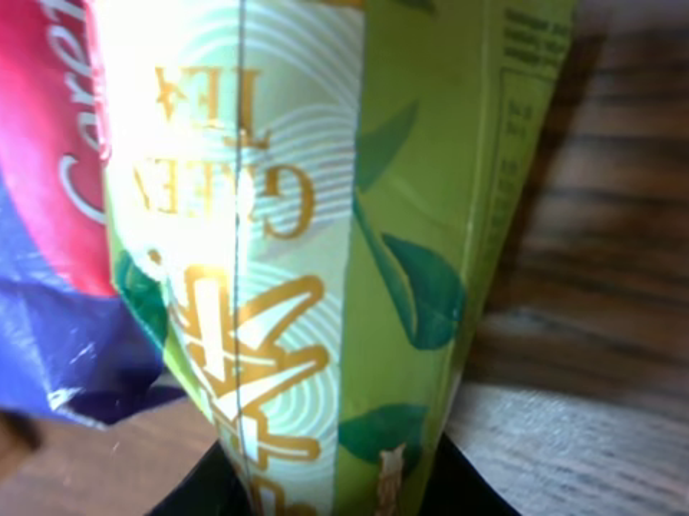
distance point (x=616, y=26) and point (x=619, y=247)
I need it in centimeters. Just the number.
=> 3.5
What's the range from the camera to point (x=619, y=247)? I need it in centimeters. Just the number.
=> 8.1
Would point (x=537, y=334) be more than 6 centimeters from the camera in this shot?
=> Yes
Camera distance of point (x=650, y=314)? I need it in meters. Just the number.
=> 0.082
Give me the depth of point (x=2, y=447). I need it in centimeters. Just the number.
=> 19.3
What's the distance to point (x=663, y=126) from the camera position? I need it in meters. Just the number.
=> 0.073
